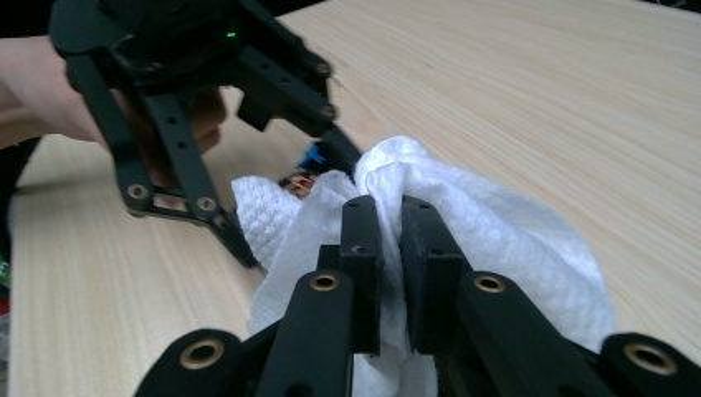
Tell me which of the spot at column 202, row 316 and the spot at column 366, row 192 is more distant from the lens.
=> The spot at column 202, row 316.
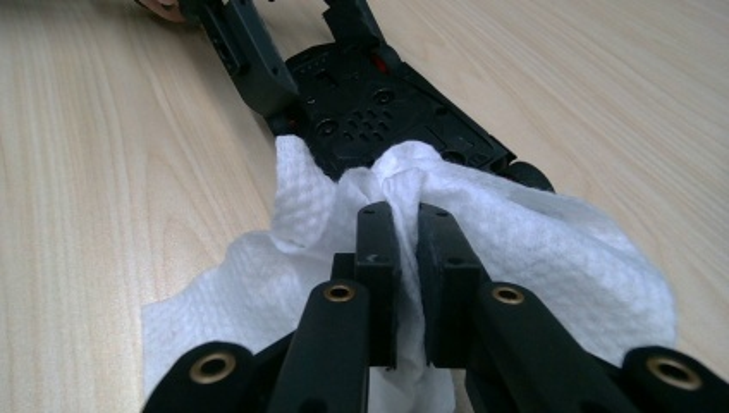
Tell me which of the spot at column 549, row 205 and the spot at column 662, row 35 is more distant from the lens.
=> The spot at column 662, row 35.
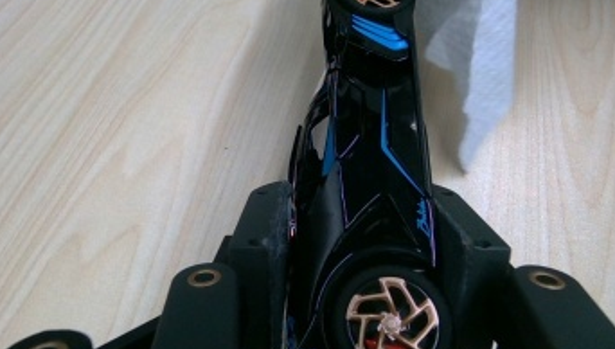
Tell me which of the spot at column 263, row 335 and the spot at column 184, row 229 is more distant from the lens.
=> The spot at column 184, row 229.
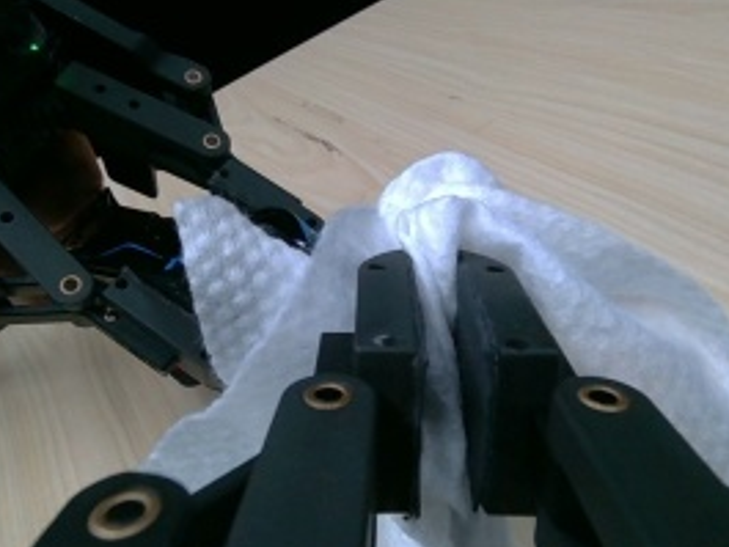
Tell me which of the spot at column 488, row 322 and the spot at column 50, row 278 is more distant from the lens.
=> The spot at column 50, row 278.
